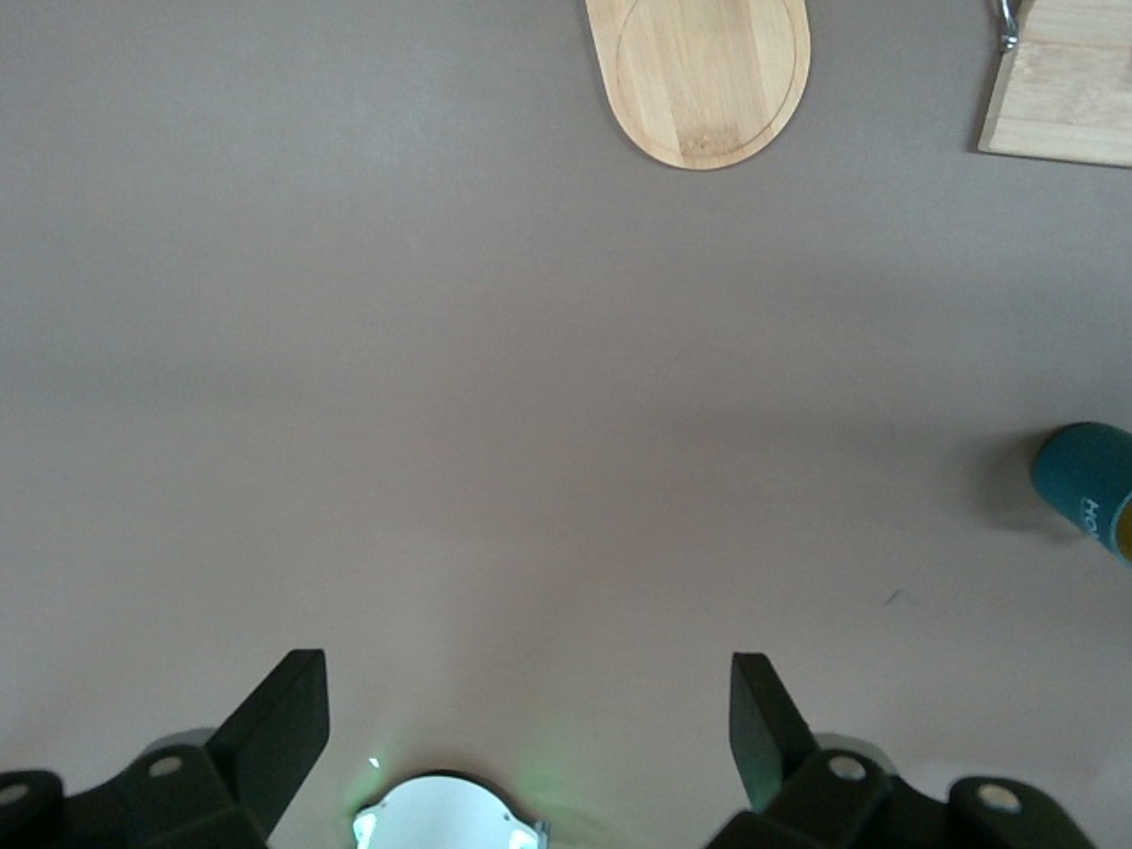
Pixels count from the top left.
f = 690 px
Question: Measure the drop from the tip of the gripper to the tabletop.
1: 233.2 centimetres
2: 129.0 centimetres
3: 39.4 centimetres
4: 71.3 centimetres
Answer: 3

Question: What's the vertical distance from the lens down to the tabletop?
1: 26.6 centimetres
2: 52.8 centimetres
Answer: 2

